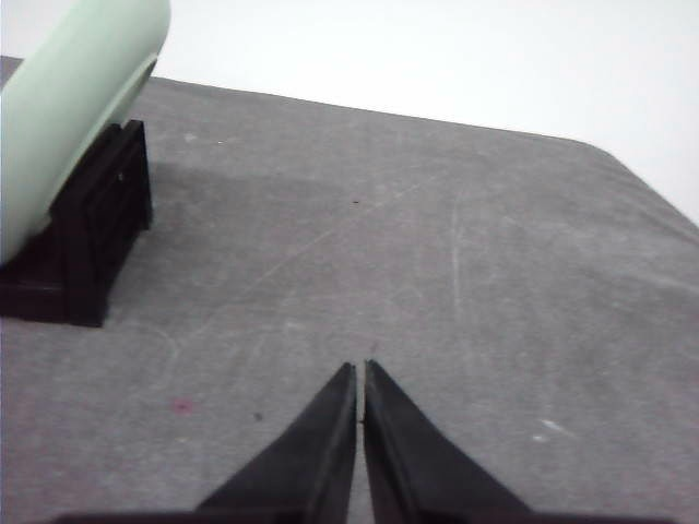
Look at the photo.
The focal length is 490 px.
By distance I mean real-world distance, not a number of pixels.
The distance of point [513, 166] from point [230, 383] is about 467 mm.
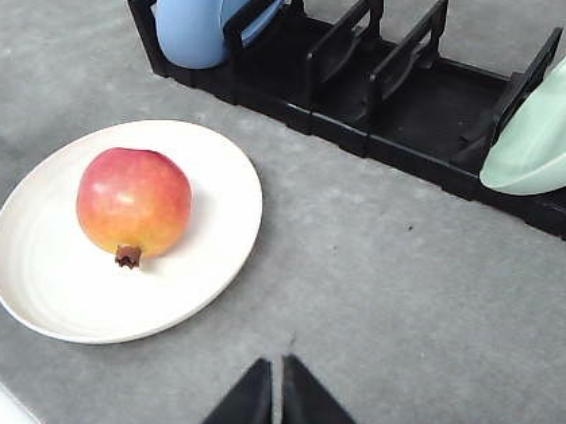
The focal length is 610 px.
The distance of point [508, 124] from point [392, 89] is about 92 mm.
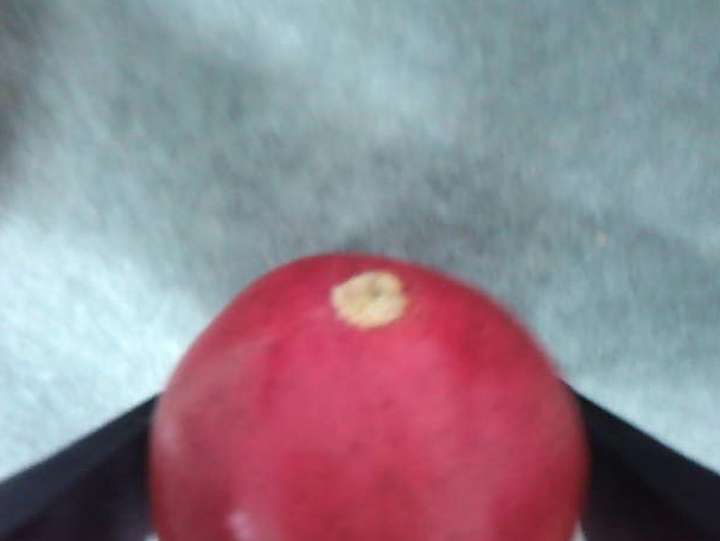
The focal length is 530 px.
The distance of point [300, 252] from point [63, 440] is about 109 mm.
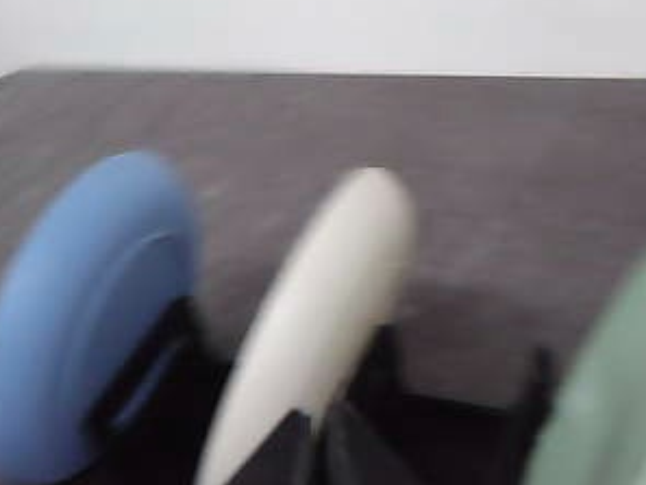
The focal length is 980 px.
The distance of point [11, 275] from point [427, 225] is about 331 mm.
